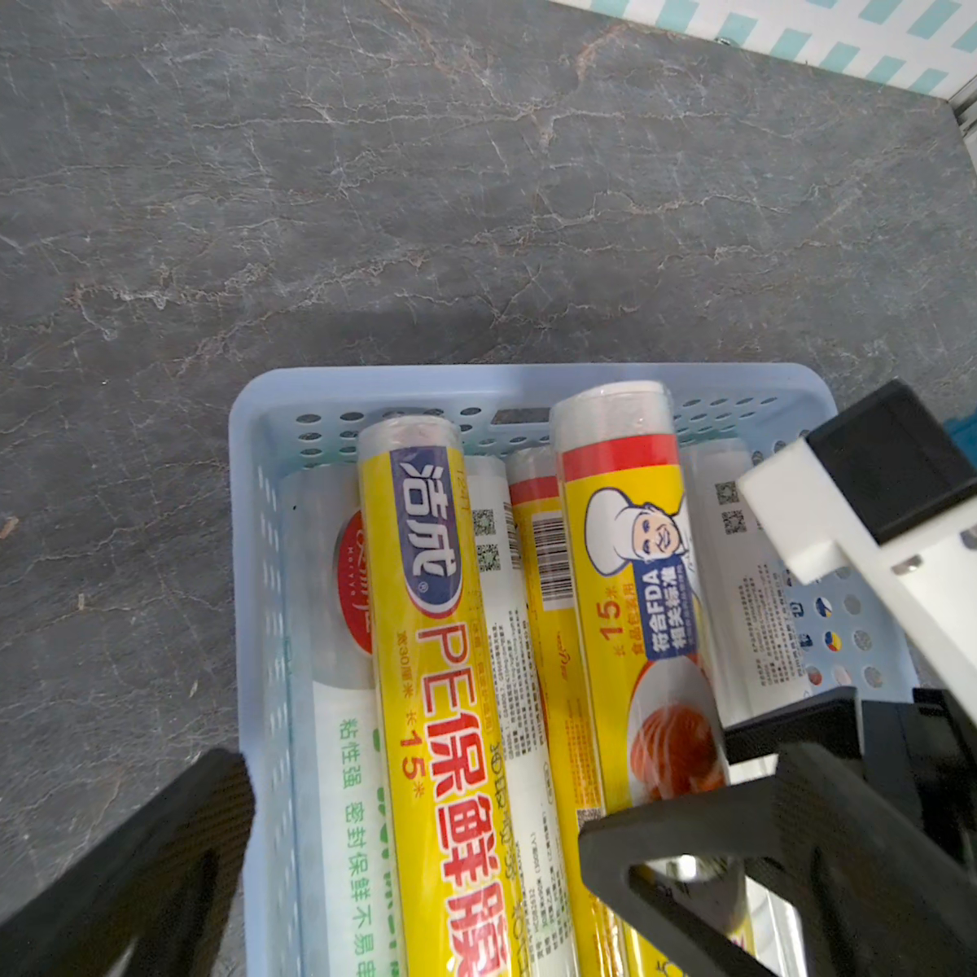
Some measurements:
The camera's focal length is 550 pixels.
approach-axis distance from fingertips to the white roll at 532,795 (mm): 69
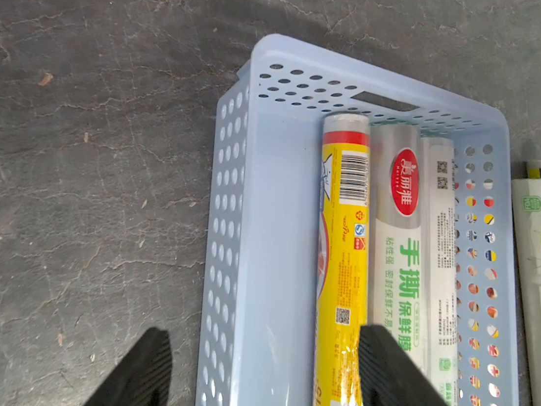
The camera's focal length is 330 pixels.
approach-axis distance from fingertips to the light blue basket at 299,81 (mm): 153
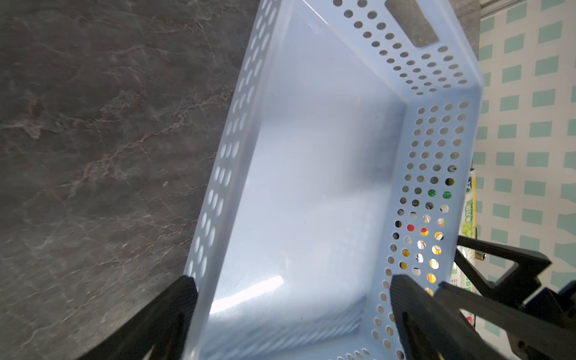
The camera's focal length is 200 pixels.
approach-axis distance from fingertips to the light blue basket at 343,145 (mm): 152
